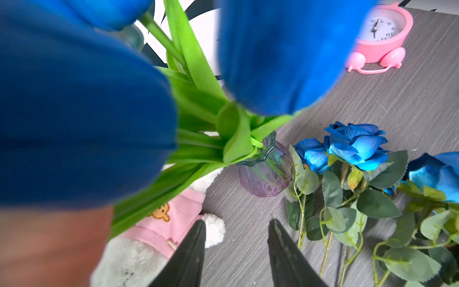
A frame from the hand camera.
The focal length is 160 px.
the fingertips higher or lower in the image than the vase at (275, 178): Lower.
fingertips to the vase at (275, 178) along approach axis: 12 cm.
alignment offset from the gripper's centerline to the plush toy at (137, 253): 14 cm to the left; 15 cm down.
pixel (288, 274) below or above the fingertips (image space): Below.
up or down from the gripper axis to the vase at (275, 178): Down.
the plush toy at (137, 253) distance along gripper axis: 7 cm.
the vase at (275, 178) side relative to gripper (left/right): Right.
